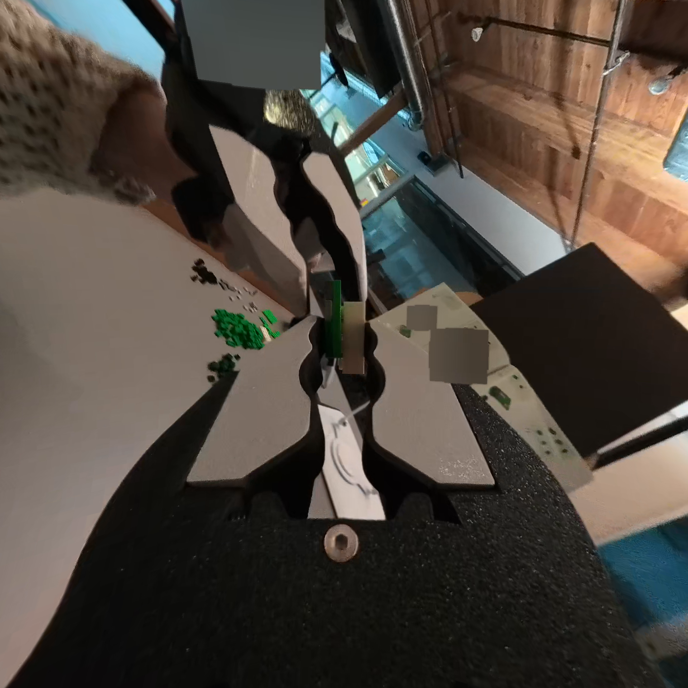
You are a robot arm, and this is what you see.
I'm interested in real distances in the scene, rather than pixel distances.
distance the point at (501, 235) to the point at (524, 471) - 508.8 cm
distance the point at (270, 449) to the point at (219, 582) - 2.7 cm
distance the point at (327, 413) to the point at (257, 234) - 49.7 cm
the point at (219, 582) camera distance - 4.5 cm
